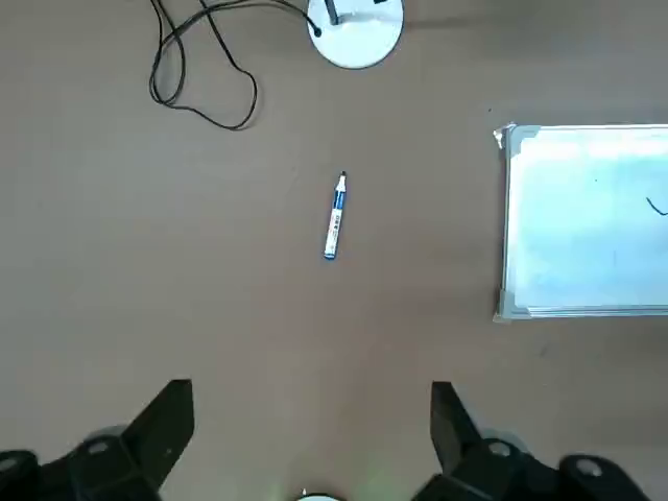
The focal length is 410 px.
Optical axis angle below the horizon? 83 degrees
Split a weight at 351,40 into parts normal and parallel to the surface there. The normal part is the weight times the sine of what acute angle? 81 degrees
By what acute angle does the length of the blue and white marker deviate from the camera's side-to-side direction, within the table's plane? 81 degrees
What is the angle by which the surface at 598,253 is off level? 1 degree
